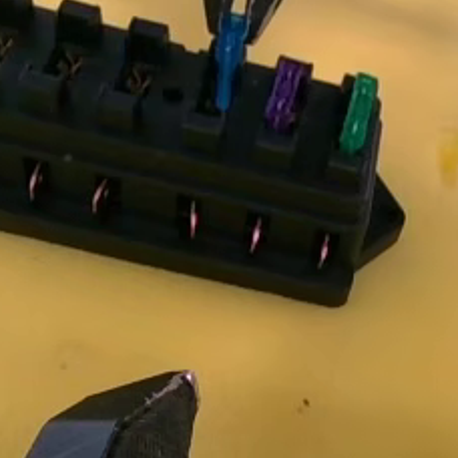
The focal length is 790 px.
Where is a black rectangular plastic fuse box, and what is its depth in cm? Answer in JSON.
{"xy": [157, 159], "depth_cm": 16.1}
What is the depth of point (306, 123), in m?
0.17
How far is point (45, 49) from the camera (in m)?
0.17
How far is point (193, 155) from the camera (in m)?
0.16
